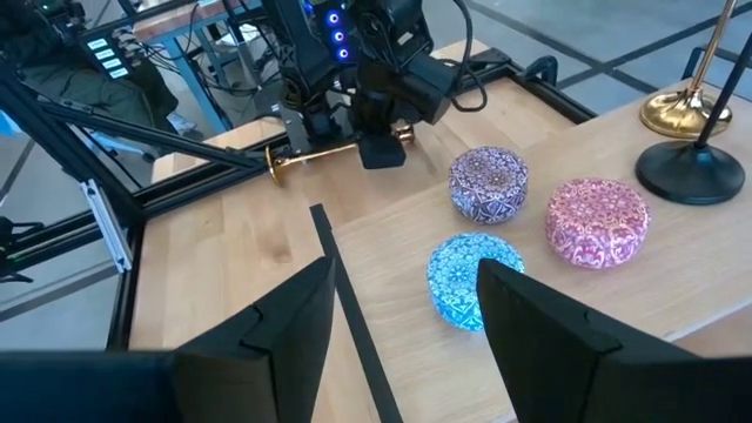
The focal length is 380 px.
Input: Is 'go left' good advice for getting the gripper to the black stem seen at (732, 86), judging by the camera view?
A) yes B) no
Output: B
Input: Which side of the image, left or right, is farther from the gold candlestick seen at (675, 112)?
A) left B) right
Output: A
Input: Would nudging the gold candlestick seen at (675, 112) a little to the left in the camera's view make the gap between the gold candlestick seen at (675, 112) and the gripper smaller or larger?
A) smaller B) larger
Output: A
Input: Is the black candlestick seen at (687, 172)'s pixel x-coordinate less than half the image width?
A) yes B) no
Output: B
